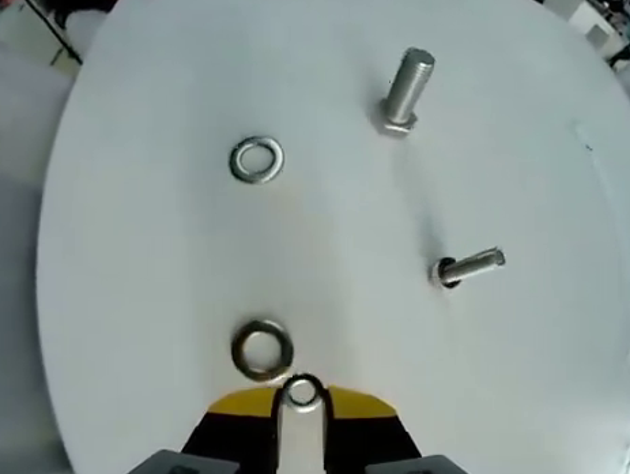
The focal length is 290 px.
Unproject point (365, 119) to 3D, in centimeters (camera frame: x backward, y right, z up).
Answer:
(-20.1, 3.8, 8.8)

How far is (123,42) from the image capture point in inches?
9.08

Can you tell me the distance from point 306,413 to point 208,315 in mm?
83

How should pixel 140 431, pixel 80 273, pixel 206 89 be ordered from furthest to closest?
pixel 206 89 → pixel 80 273 → pixel 140 431

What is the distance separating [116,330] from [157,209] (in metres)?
0.087

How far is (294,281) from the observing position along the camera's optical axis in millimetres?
167

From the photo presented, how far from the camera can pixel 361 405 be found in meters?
0.086

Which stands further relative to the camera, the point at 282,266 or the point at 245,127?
the point at 245,127

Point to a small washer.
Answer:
(304, 391)

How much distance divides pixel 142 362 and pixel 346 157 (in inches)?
7.54

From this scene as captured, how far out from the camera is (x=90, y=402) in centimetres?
13.3

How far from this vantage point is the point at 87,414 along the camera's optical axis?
0.130 m

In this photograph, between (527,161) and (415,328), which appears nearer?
(415,328)

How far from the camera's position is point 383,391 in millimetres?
152

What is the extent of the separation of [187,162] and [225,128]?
3.7cm

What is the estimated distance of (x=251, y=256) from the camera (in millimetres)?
169

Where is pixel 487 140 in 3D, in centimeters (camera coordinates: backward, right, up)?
(-20.6, 14.8, 8.5)

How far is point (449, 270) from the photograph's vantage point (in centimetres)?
15.7

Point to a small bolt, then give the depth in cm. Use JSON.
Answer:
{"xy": [468, 266], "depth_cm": 13.6}

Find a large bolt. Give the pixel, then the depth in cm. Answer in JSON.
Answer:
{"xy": [403, 94], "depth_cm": 16.2}
